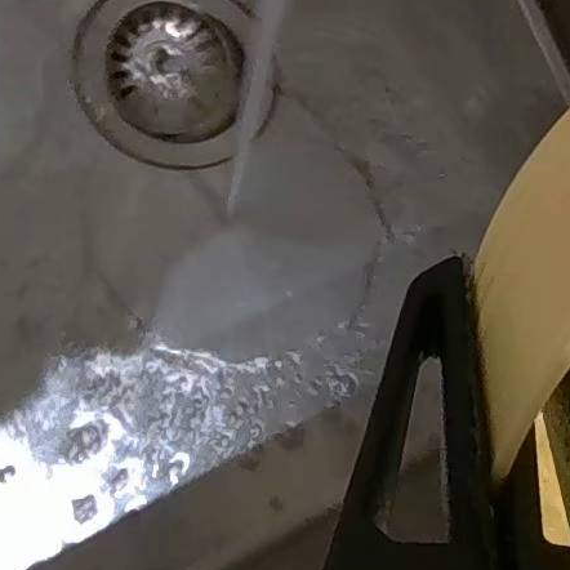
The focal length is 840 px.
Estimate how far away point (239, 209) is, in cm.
50.0
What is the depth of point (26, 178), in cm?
46.9
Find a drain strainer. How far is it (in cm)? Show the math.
Pixel: (164, 29)
Edge pixels: (74, 58), (241, 81)
Apparent size = √((241 - 74)² + (81 - 58)²) = 169 px
Real size ≈ 9.6 cm
Distance = focal length × real size / apparent size = 840 × 9.6 / 169 = 47.7 cm
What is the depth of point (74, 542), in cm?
45.2
